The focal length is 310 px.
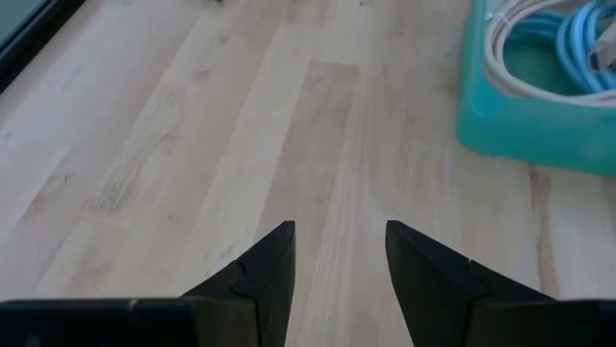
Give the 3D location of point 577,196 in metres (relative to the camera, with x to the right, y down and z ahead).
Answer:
(0.190, 0.014, 0.219)

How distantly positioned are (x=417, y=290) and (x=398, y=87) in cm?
23.2

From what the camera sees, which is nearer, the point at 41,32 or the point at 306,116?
the point at 306,116

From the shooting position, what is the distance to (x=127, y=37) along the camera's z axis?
341mm

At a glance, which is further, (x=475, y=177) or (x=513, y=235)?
(x=475, y=177)

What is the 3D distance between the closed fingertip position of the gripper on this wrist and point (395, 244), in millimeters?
21

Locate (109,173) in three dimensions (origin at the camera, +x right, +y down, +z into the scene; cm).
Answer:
(-16.7, -0.2, 25.7)

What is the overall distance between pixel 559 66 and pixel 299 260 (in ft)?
0.922

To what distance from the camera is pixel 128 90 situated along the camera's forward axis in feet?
0.991

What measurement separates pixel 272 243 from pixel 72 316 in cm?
5.3

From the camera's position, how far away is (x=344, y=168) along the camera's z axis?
0.244 m

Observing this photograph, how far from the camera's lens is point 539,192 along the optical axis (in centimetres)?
22.2

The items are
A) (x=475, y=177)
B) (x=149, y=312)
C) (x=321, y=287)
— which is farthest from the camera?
(x=475, y=177)

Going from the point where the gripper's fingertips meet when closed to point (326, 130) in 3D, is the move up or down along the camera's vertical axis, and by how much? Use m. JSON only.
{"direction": "up", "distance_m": 0.058}

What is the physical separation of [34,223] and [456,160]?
1.089ft

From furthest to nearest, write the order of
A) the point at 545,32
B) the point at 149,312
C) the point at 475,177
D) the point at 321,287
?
the point at 545,32 → the point at 475,177 → the point at 321,287 → the point at 149,312

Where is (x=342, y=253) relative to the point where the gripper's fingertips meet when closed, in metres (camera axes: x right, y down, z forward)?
(0.011, 0.034, 0.103)

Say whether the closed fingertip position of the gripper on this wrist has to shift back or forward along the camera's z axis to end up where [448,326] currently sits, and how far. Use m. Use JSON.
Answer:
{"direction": "back", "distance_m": 0.042}

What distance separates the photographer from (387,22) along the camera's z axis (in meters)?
0.321

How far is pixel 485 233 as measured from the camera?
0.694 feet

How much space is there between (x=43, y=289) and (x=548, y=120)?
0.357m

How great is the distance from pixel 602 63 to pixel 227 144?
279 millimetres

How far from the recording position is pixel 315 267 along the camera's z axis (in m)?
0.210

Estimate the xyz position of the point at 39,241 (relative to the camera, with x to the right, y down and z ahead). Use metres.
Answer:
(-0.204, 0.049, 0.233)

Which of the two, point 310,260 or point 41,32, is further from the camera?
point 41,32

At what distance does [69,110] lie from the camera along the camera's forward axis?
295 mm

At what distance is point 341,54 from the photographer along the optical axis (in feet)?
0.997
